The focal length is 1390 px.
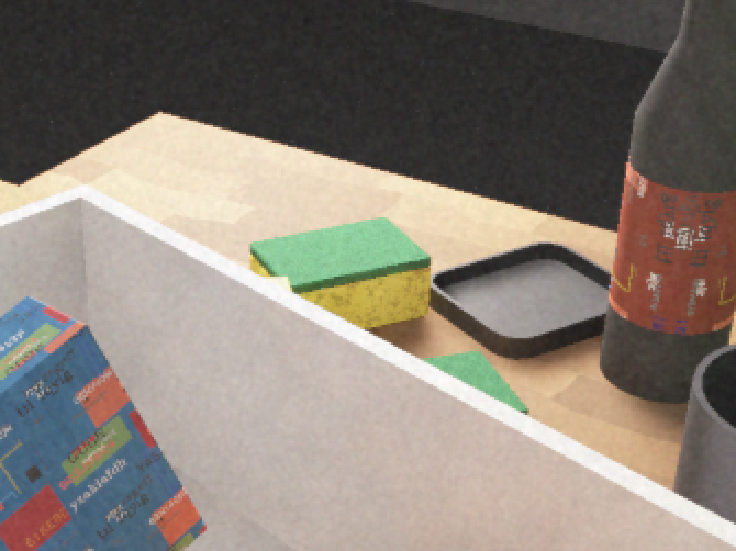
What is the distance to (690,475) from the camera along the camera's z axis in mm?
541

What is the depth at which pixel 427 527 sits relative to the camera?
523 millimetres

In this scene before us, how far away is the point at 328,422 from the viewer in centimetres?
54.4

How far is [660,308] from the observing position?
2.251 ft

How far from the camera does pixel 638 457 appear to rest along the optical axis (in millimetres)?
668

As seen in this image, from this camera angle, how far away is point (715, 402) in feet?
1.878
